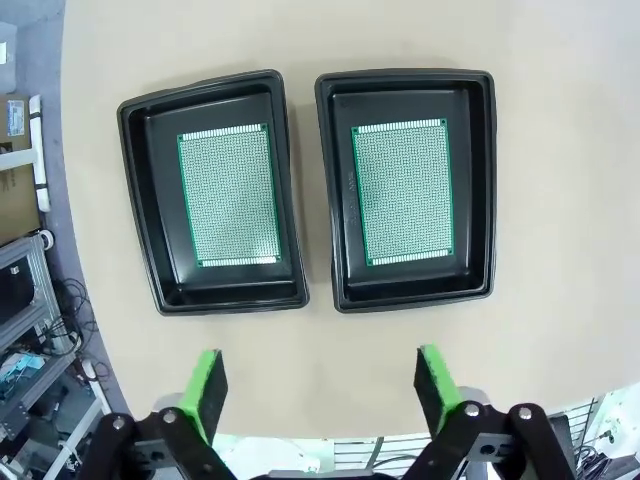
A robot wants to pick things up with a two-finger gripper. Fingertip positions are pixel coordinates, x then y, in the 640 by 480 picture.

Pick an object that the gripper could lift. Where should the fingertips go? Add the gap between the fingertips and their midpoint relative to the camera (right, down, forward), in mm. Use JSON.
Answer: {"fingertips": [[315, 197], [357, 194]], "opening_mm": 34, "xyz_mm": [12, -39, 288]}

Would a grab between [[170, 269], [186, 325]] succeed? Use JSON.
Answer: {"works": false, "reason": "finger_hits_object"}

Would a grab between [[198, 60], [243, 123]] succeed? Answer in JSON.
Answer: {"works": false, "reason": "off_balance"}

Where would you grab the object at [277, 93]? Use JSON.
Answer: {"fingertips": [[270, 193], [308, 189]]}

